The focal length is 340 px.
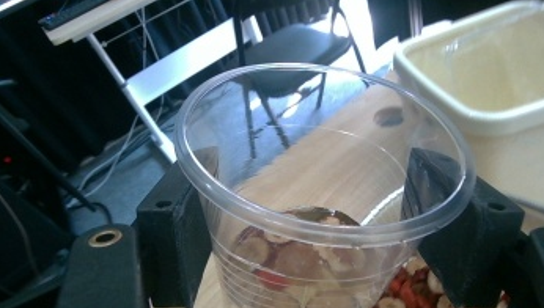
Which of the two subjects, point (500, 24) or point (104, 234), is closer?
point (104, 234)

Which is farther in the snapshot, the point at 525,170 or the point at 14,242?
the point at 14,242

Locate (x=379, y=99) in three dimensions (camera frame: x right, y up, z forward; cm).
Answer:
(3.6, 1.8, 11.4)

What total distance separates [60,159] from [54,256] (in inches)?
28.07

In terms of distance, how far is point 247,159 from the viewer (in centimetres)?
13.2

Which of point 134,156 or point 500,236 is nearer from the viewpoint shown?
point 500,236

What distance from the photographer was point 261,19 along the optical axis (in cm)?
202.7

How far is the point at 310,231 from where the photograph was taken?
0.061 m

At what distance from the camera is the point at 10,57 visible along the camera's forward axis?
158.8 centimetres

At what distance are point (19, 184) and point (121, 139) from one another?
695mm

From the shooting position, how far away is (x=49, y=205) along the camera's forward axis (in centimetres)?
145.7

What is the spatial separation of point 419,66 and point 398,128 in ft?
0.969

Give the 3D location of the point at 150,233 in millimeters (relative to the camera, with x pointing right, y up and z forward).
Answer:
(-26, -17, 73)

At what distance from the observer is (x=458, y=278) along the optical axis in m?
0.079

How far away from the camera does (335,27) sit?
123.5 cm

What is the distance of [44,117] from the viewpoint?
1.777m

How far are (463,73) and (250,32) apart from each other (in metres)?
1.636

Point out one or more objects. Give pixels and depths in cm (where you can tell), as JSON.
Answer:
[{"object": "clear cup", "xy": [318, 233]}, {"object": "white tub", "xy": [516, 76], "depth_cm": 36.3}]
